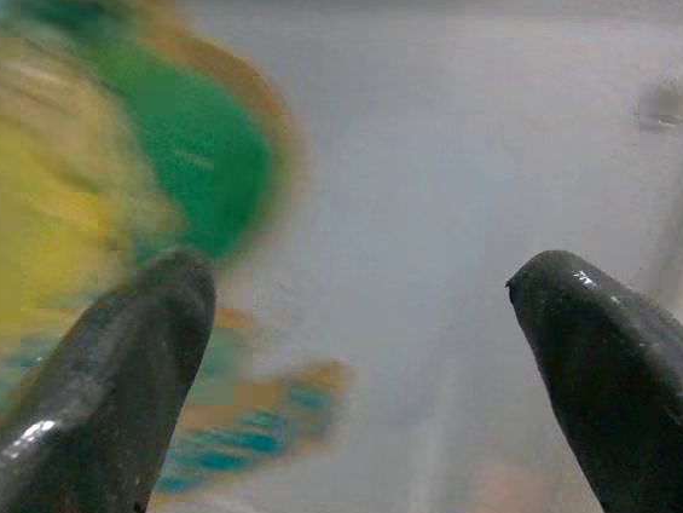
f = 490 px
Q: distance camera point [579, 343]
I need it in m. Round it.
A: 0.08 m, roughly.
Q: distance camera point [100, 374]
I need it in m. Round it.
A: 0.06 m, roughly.
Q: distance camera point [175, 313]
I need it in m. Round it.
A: 0.08 m, roughly.
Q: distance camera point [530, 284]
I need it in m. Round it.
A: 0.09 m, roughly.
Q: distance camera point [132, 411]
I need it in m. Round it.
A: 0.07 m, roughly.
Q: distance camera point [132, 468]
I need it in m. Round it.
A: 0.07 m, roughly.
